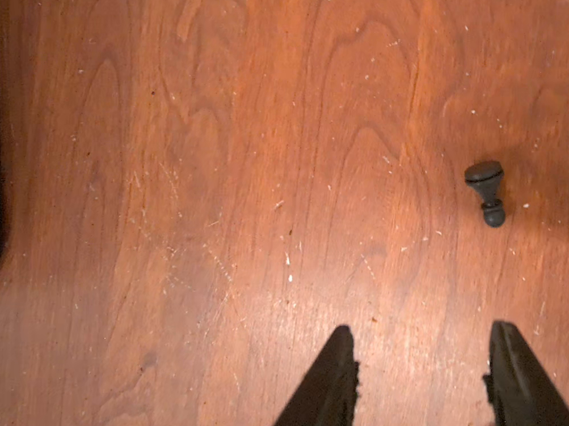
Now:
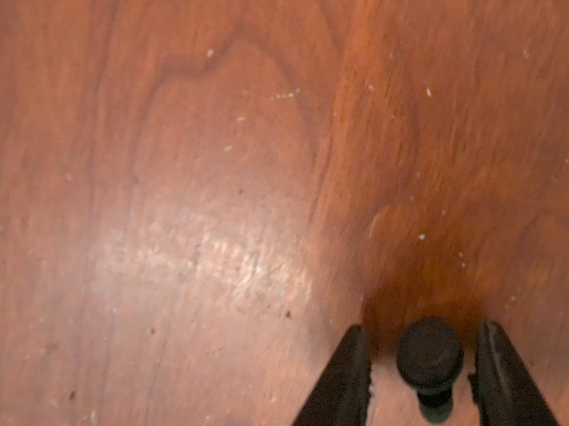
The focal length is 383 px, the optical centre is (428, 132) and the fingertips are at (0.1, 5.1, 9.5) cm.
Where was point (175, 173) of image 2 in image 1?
[342, 94]
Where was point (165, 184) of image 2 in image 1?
[337, 101]
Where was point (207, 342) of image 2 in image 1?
[359, 192]
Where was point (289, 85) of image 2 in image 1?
[394, 38]
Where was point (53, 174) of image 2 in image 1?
[287, 103]
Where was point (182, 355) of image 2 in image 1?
[346, 201]
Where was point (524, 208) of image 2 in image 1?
[532, 85]
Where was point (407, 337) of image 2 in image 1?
[471, 172]
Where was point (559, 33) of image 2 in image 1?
out of view
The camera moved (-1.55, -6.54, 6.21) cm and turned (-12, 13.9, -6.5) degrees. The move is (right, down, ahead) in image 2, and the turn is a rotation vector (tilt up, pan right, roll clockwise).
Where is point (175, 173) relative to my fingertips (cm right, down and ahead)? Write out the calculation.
In image 1: (342, 94)
Lens distortion: small
Without the rotation = (342, 94) rotated by (12, -13.9, 6.5) degrees = (240, -15)
Disparity in y = -15 - 173 = -188 px
Pixels from centre = -15 - 132 = -147 px
Depth = (focal length · move down - pixels from centre · move ahead) / disparity = (383 · (-6.54) - (-147) · 6.21) / (-188) = (-2504.82 - (-912.87)) / (-188) = -1591.95 / (-188) = 8.5 cm
Right of the camera = (x - centre x) · depth / focal length = (175 - 428) · 8.5 / 383 = -5.6 cm
Down from the camera = (y - centre y) · depth / focal length = (173 - 132) · 8.5 / 383 = 0.9 cm
Offset = (right, down, depth) - fingertips = (-5.6, 0.9, 8.5) - (0.1, 5.1, 9.5) = (-5.7, -4.2, -1.0) cm
Between the fingers? no
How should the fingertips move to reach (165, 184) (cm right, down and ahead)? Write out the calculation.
In image 1: (337, 101)
Lens distortion: small
Without the rotation = (337, 101) rotated by (12, -13.9, 6.5) degrees = (233, -7)
Disparity in y = -7 - 184 = -191 px
Pixels from centre = -7 - 132 = -139 px
Depth = (focal length · move down - pixels from centre · move ahead) / disparity = (383 · (-6.54) - (-139) · 6.21) / (-191) = (-2504.82 - (-863.19)) / (-191) = -1641.63 / (-191) = 8.6 cm
Right of the camera = (x - centre x) · depth / focal length = (165 - 428) · 8.6 / 383 = -5.9 cm
Down from the camera = (y - centre y) · depth / focal length = (184 - 132) · 8.6 / 383 = 1.2 cm
Offset = (right, down, depth) - fingertips = (-5.9, 1.2, 8.6) - (0.1, 5.1, 9.5) = (-6.0, -3.9, -0.9) cm
Between the fingers? no
